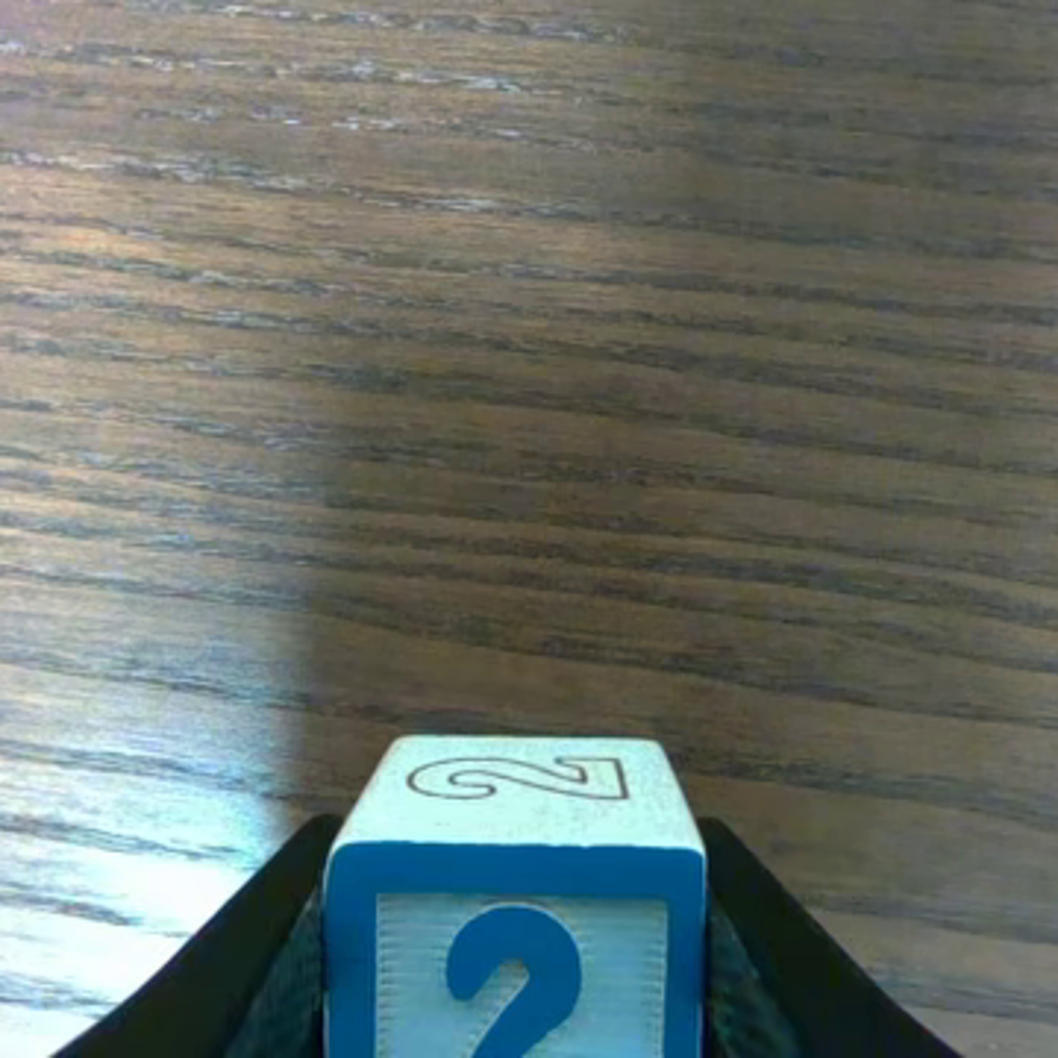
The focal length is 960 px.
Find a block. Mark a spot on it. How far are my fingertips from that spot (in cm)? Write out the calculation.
Where the fingertips would meet: at (497, 867), depth ≈ 9.5 cm
Block: at (515, 877), depth ≈ 7.4 cm
Ahead = object depth - fingertip depth = 7.4 - 9.5 = -2.1 cm
Right of the fingertips ≈ 0.2 cm
Down from the fingertips ≈ -0.7 cm
Distance = sqrt(ahead^2 + right^2 + down^2) = sqrt((-2.1)^2 + 0.2^2 + (-0.7)^2) = 2.2 cm
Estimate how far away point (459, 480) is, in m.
0.103
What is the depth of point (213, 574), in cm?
10.5
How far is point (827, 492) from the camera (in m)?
0.102
